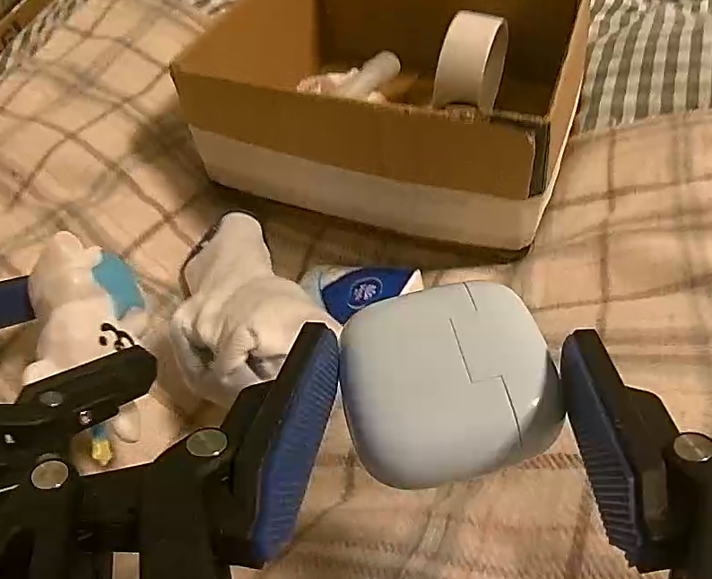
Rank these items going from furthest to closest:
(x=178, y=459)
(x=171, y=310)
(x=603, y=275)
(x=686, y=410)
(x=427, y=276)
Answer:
1. (x=427, y=276)
2. (x=171, y=310)
3. (x=603, y=275)
4. (x=686, y=410)
5. (x=178, y=459)

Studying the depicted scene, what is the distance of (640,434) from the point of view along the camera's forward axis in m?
0.075

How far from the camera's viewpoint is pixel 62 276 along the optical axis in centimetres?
18.4

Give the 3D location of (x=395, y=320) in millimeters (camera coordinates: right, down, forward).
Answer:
(8, 7, 119)

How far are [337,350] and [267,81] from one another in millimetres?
319

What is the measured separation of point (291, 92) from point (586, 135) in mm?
212

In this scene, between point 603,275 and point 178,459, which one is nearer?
point 178,459

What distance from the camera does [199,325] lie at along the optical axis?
23.8 cm

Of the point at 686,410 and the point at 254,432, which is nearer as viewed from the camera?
the point at 254,432

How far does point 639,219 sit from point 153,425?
10.64 inches

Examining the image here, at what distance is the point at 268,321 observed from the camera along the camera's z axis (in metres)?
0.222

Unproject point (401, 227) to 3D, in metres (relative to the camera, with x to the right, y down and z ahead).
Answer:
(0.026, -0.035, 0.313)

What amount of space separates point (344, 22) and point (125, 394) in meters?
0.361

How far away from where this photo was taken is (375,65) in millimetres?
376

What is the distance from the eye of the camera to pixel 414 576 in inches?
6.19

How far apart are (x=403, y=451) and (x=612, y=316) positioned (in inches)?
6.18

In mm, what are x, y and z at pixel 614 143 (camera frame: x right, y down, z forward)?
(170, -94, 327)

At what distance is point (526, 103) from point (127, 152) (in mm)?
290

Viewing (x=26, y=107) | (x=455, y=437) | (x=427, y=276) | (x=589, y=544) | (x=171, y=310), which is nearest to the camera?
(x=455, y=437)

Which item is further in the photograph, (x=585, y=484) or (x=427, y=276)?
(x=427, y=276)

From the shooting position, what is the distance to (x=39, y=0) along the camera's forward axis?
533 millimetres

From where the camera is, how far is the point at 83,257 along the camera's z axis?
19.0 centimetres

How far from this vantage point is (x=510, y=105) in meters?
0.384
